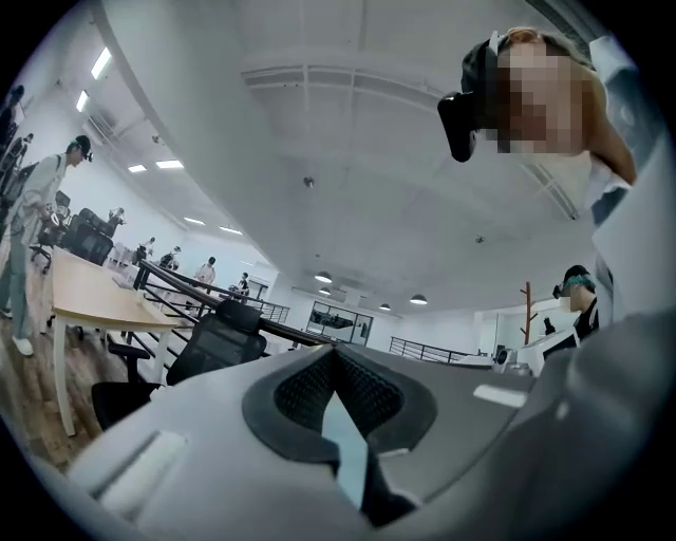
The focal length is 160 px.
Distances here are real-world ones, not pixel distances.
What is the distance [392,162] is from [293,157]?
1795 mm

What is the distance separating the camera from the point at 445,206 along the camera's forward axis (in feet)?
8.66

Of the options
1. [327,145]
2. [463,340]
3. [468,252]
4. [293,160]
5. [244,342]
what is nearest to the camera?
[244,342]

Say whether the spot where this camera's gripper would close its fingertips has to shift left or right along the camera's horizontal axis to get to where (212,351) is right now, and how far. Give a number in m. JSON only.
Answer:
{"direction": "left", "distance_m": 0.714}

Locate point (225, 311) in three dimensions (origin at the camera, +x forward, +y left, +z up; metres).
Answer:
(0.914, 0.701, -0.295)

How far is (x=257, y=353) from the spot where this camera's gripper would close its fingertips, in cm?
90.5

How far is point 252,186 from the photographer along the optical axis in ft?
8.27

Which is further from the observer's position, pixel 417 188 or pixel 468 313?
pixel 468 313

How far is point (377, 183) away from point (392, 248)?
223.6 cm

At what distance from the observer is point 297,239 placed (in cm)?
551.8

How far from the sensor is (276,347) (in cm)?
738.0

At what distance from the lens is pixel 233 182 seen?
208.2cm

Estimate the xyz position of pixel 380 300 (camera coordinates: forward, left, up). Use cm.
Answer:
(757.7, -239.3, -169.0)

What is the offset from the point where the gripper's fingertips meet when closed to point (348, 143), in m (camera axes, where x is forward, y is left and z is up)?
(2.042, -0.242, 2.014)

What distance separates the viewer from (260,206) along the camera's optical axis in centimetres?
298.4

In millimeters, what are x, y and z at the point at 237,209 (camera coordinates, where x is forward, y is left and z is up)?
(2439, 1647, 985)

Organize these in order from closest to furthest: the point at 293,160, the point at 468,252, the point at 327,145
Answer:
the point at 327,145 → the point at 293,160 → the point at 468,252

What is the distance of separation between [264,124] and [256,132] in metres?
0.23

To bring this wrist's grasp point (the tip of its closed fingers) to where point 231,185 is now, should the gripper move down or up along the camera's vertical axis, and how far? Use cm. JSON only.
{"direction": "up", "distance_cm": 131.0}

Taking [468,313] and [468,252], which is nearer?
[468,252]

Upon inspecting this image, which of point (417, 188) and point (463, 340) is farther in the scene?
point (463, 340)

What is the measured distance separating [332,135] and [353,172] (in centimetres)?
78.2

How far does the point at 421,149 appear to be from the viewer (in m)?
1.86

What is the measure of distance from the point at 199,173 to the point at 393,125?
8.629 feet

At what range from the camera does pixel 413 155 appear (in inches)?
79.32

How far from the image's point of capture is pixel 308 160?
261.4 cm

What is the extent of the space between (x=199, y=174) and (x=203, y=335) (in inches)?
75.63
